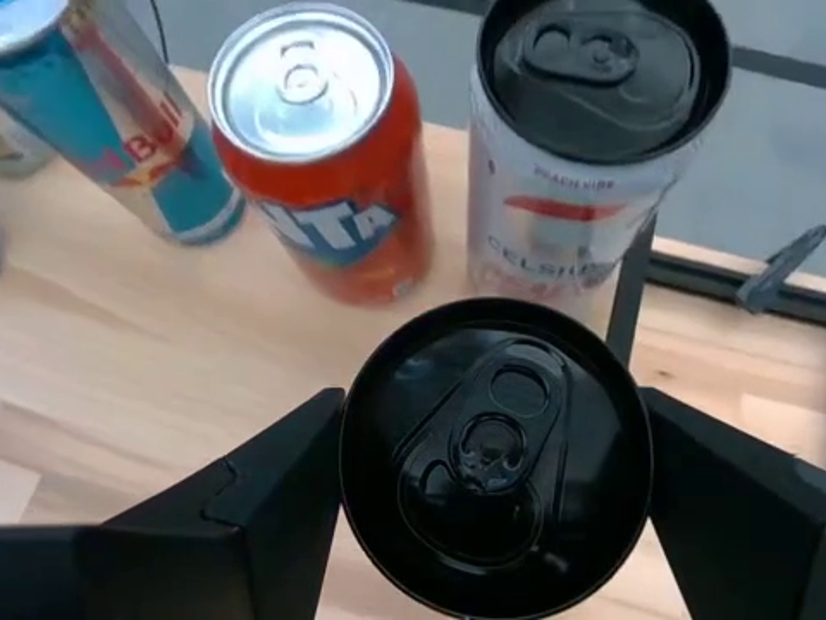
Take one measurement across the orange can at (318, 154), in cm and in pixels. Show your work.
Real span ≈ 5.9 cm
Edges: (224, 164), (421, 144)
Span in pixels = √((421 - 224)² + (164 - 144)²) = 198 px
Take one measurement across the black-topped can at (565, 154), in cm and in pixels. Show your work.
Real span ≈ 5.1 cm
Edges: (469, 152), (690, 157)
Span in pixels = √((690 - 469)² + (157 - 152)²) = 221 px
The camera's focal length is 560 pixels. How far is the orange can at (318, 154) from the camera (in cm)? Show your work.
Distance = focal length · real span / span in pixels = 560 · 5.9 / 198 = 16.7 cm
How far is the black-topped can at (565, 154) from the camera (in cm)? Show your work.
Distance = focal length · real span / span in pixels = 560 · 5.1 / 221 = 12.9 cm
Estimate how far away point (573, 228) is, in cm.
13.8
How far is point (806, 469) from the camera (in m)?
0.071
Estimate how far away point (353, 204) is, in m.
0.169
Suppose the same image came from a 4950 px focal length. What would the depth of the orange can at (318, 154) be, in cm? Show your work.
Distance = focal length · real span / span in pixels = 4950 · 5.9 / 198 = 147.5 cm
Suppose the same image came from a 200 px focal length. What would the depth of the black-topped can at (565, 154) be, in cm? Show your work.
Distance = focal length · real span / span in pixels = 200 · 5.1 / 221 = 4.6 cm
